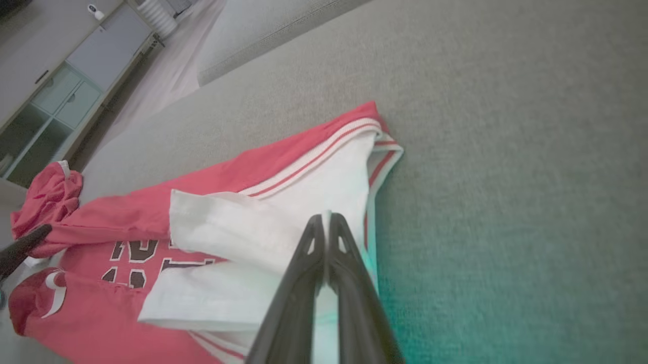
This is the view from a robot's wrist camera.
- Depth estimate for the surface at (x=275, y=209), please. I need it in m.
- Roughly 0.148 meters.
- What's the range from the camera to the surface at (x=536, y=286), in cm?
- It's roughly 10.0 centimeters from the lens.
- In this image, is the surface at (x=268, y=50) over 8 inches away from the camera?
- yep
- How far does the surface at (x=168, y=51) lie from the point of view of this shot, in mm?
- Approximately 2407 millimeters.
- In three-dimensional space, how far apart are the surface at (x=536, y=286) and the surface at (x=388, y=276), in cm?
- Looks like 6.2 centimeters.
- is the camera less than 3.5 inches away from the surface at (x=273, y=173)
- nope
